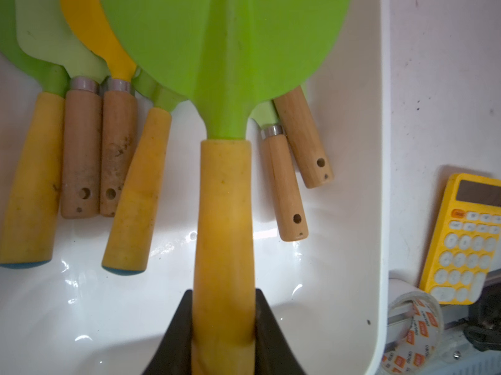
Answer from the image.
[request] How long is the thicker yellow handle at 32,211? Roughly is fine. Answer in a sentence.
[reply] It comes to about 10cm.
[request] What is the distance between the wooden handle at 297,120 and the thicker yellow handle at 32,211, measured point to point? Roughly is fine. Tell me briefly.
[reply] Somewhere around 18cm.
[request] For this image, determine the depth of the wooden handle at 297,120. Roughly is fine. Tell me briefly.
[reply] 16cm.
